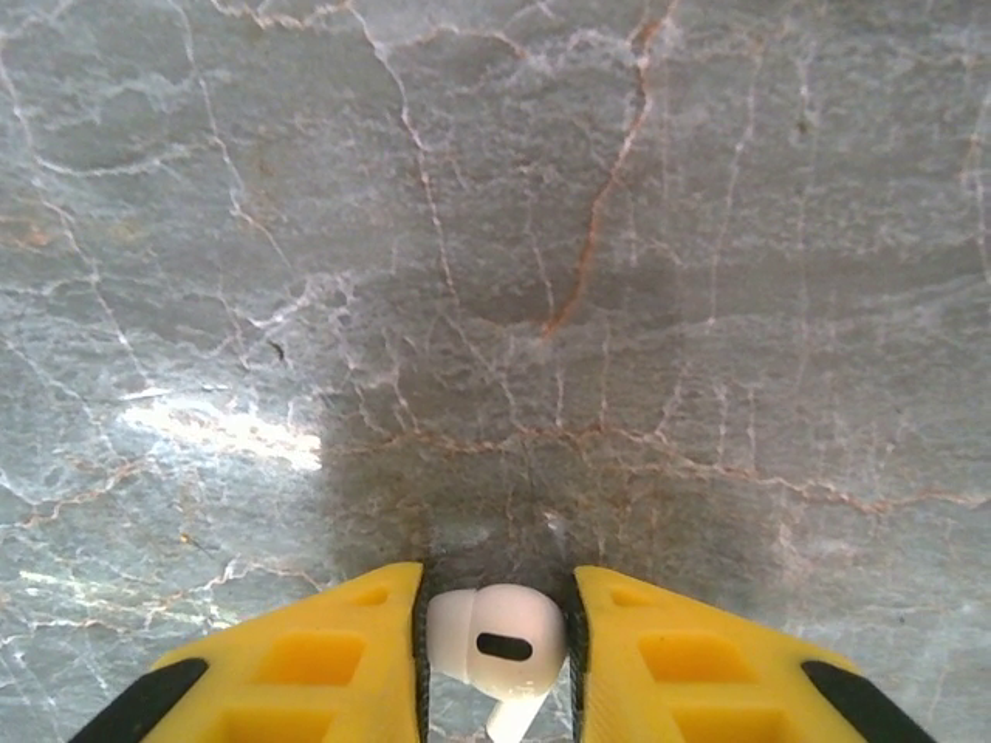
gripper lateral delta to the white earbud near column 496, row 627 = 0.1cm left
